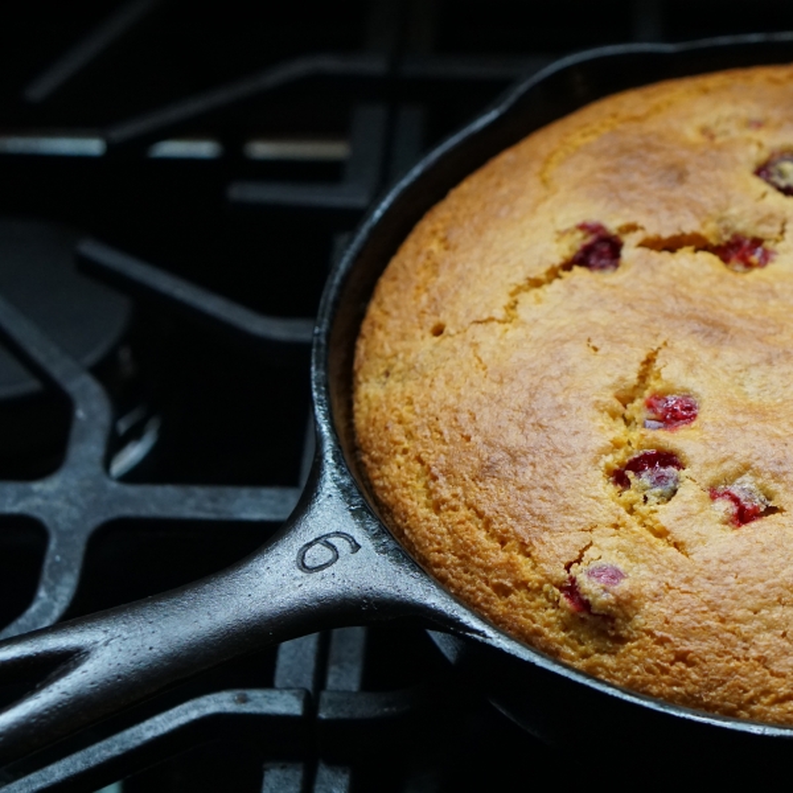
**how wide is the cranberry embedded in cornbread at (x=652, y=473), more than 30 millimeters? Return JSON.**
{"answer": false}

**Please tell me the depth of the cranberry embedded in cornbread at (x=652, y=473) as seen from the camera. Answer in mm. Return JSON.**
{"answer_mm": 388}

